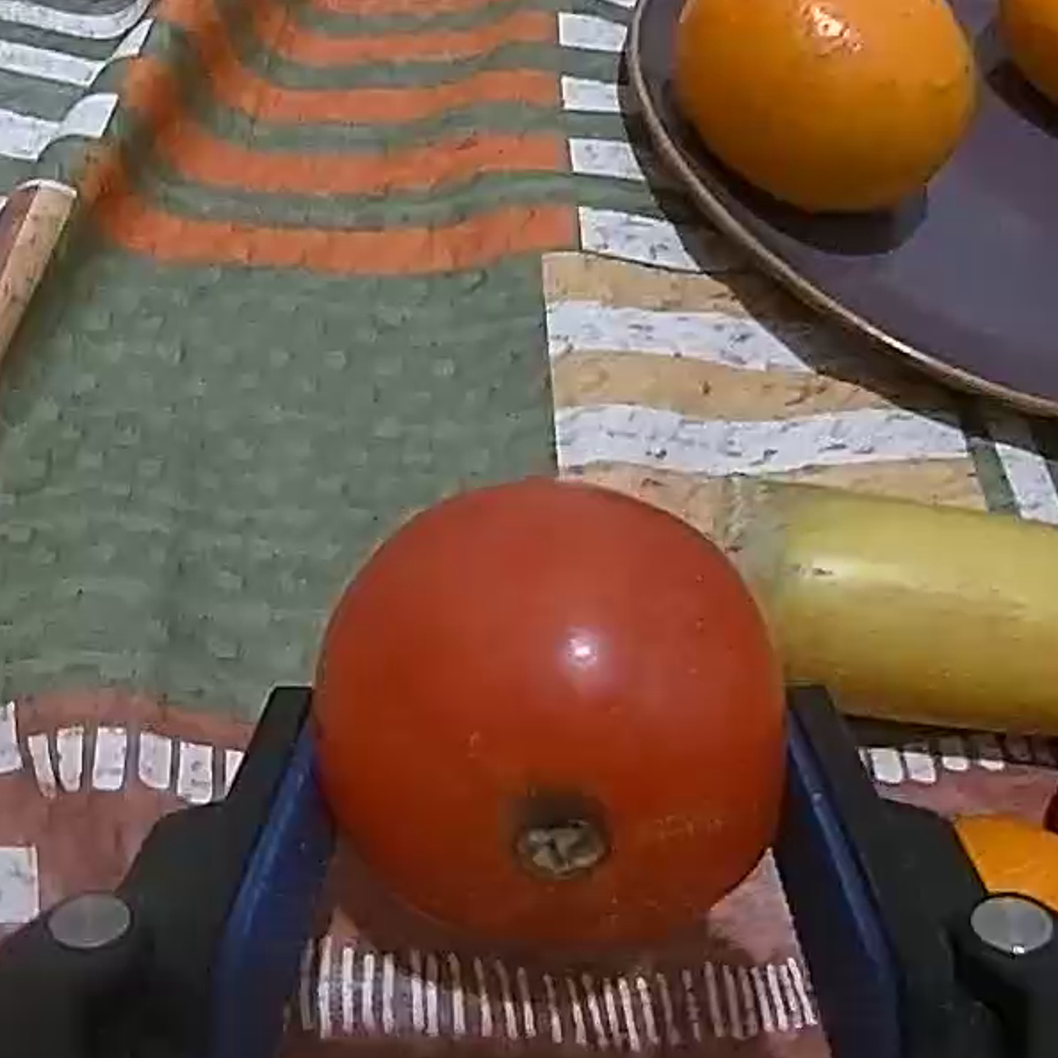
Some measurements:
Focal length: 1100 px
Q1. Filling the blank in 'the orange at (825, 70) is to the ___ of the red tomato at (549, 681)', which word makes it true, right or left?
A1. right

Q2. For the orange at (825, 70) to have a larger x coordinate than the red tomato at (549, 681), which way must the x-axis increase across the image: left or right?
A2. right

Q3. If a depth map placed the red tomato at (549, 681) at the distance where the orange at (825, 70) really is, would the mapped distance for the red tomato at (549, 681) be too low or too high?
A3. too high

